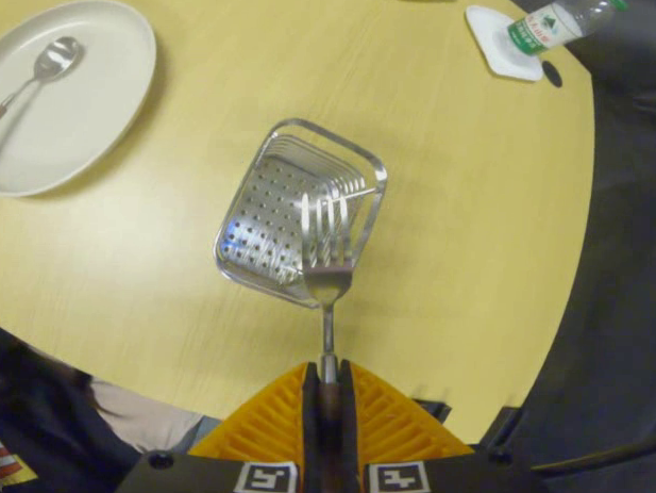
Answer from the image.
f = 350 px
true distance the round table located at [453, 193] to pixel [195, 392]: 32.8 cm
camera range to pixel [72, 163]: 21.4 cm
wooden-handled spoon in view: No
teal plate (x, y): No teal plate in this image
